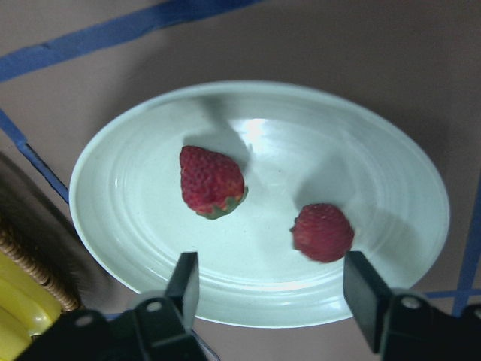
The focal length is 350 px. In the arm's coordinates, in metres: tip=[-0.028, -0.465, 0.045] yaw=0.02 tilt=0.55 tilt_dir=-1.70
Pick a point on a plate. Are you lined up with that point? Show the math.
Plate: at (390, 187)
Spot straight below the gripper: (275, 193)
Gap right in the image: about 0.057 m
Gap up in the image: about 0.014 m
Image right, in the arm's axes = (cos(yaw), sin(yaw)) = (cos(0.02), sin(0.02)) = (1.000, 0.020)
Image up, in the arm's axes = (-sin(yaw), cos(yaw)) = (-0.020, 1.000)
Move = gap right * image right + gap up * image up = 0.057 * (1.000, 0.020) + 0.014 * (-0.020, 1.000) = (0.057, 0.015) m
Goal = tip + move = (-0.028, -0.465) + (0.057, 0.015) = (0.029, -0.450) m
Distance to move = sqrt(0.057^2 + 0.015^2) = 0.059 m
Lined up (within 0.02 m)? 0.059 >= 0.02, so no
